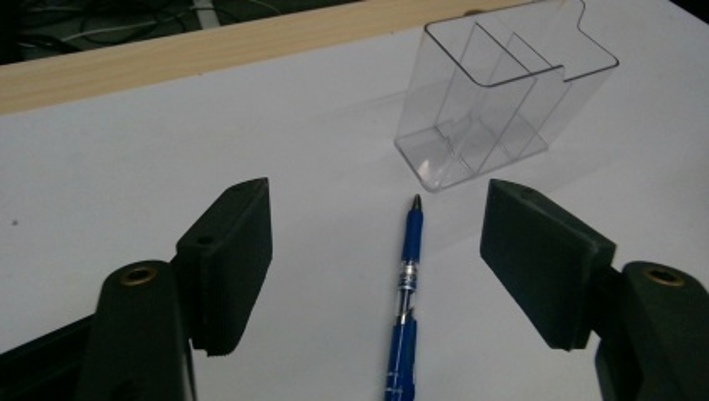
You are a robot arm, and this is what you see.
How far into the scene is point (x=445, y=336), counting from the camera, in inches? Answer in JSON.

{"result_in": 8.6}

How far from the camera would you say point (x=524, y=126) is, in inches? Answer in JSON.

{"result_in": 9.9}

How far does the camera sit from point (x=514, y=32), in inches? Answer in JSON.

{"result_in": 9.9}

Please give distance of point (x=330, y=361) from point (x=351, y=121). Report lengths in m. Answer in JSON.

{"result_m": 0.190}

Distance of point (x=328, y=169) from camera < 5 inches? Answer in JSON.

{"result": false}

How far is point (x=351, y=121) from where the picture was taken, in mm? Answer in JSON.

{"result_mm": 309}

